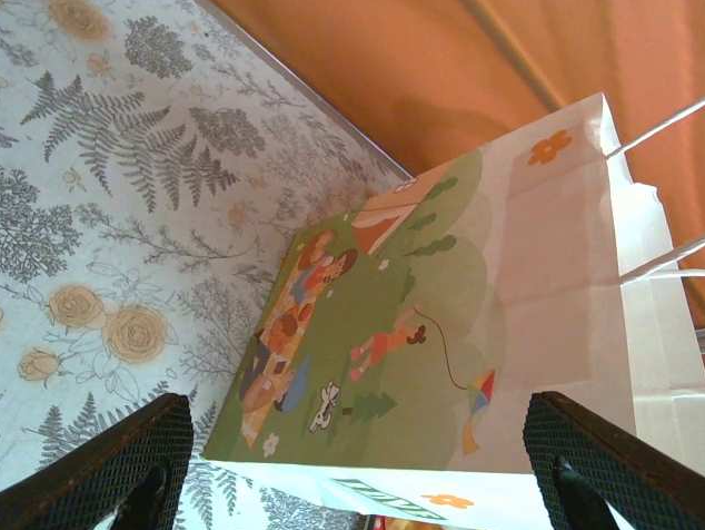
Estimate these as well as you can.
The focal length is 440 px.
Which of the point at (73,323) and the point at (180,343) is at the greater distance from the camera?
point at (180,343)
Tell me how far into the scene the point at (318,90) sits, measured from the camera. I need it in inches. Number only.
20.9
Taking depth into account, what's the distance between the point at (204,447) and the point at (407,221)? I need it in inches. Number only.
8.2
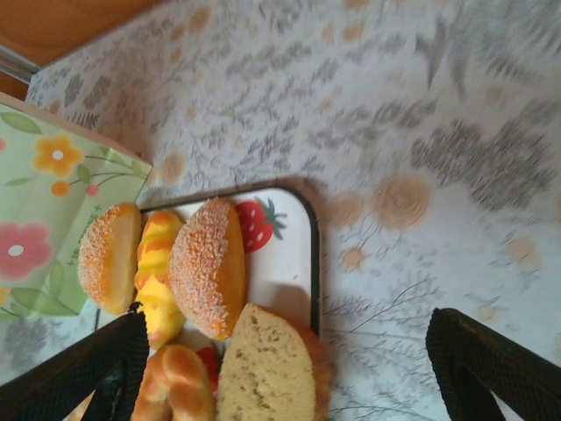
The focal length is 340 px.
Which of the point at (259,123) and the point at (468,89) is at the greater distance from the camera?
point at (259,123)
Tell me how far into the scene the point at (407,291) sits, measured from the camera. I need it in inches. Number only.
8.8
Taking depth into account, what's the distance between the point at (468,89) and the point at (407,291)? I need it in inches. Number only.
5.7
